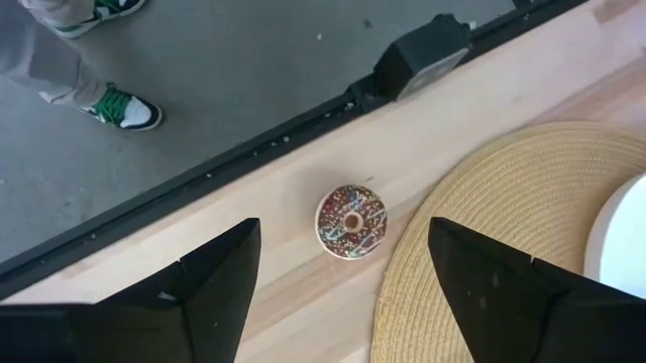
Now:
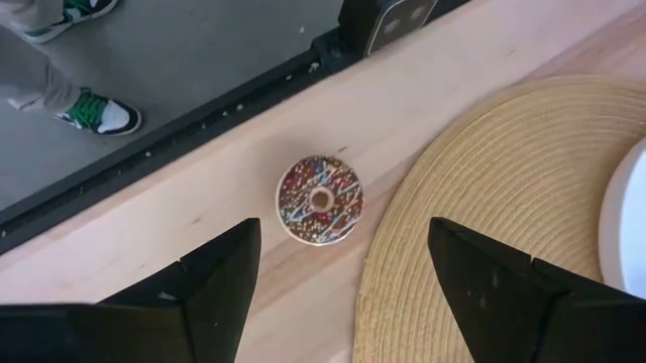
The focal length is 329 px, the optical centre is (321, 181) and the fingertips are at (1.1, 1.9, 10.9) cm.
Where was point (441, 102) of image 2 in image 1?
[456, 141]
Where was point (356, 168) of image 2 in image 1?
[381, 196]
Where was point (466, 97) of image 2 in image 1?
[477, 138]
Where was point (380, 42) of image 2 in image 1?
[408, 92]
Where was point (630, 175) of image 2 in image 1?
[614, 213]
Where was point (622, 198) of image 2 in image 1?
[606, 229]
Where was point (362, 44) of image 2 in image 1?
[393, 93]
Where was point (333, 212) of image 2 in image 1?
[363, 234]
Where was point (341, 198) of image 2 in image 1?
[370, 222]
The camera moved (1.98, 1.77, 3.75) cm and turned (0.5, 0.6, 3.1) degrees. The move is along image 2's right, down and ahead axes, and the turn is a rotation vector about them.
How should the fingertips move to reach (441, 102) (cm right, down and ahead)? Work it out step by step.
In image 1: (456, 141)
Lens distortion: small
Without the rotation = (456, 141) rotated by (-0.5, -0.6, -3.1) degrees = (450, 137)
Disparity in y = 137 − 102 = 35 px
Pixels from centre = 137 − 181 = -44 px
Depth = (focal length × move down − pixels from centre × move ahead) ÷ disparity = (329 × 1.77 − (-44) × 3.75) ÷ 35 = (582.33 − (-165)) ÷ 35 = 747.33 ÷ 35 = 21.4 cm
Right of the camera = (x − centre x) × depth ÷ focal length = (441 − 321) × 21.4 ÷ 329 = 7.8 cm
Down from the camera = (y − centre y) × depth ÷ focal length = (102 − 181) × 21.4 ÷ 329 = -5.1 cm
From the fingertips = (right, down, depth) − fingertips = (7.8, -5.1, 21.4) − (1.1, 1.9, 10.9) = (6.7, -7.0, 10.5) cm
Between the fingers? no
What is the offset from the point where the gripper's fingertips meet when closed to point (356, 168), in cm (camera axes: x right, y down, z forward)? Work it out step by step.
In image 1: (381, 196)
Lens distortion: small
Without the rotation = (381, 196) rotated by (-0.5, -0.6, -3.1) degrees = (378, 196)
Disparity in y = 196 − 168 = 28 px
Pixels from centre = 196 − 181 = 15 px
Depth = (focal length × move down − pixels from centre × move ahead) ÷ disparity = (329 × 1.77 − 15 × 3.75) ÷ 28 = (582.33 − 56.25) ÷ 28 = 526.08 ÷ 28 = 18.8 cm
Right of the camera = (x − centre x) × depth ÷ focal length = (356 − 321) × 18.8 ÷ 329 = 2.0 cm
Down from the camera = (y − centre y) × depth ÷ focal length = (168 − 181) × 18.8 ÷ 329 = -0.7 cm
From the fingertips = (right, down, depth) − fingertips = (2.0, -0.7, 18.8) − (1.1, 1.9, 10.9) = (0.9, -2.6, 7.9) cm
Between the fingers? no
